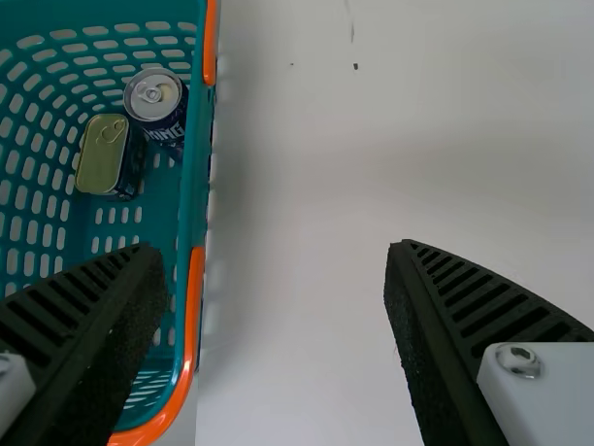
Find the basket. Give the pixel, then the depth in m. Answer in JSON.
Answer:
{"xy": [192, 185], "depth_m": 0.256}

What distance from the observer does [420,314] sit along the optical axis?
0.09 meters

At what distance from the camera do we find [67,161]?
1.507 feet

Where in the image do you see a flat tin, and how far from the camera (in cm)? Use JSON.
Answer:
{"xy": [103, 154], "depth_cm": 44.6}

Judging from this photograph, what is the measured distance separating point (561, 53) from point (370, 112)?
0.564 feet

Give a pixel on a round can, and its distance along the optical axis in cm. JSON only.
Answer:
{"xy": [156, 95], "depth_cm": 33.5}

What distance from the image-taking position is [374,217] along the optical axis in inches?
11.96

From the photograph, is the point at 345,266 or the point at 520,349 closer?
the point at 520,349

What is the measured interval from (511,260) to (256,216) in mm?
202

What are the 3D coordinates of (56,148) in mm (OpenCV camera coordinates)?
(-284, -89, 446)

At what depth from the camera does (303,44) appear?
347 millimetres

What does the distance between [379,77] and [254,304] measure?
22.2 cm

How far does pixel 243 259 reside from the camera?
0.31 meters

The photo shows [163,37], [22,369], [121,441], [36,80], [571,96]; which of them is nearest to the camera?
[22,369]

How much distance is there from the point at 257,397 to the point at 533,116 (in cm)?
31.5

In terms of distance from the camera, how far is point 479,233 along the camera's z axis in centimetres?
29.2

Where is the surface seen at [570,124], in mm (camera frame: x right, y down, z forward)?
(224, -80, 303)

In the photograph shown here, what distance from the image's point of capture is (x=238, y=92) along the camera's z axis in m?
0.34

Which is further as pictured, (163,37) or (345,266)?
(163,37)

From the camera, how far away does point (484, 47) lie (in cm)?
32.7
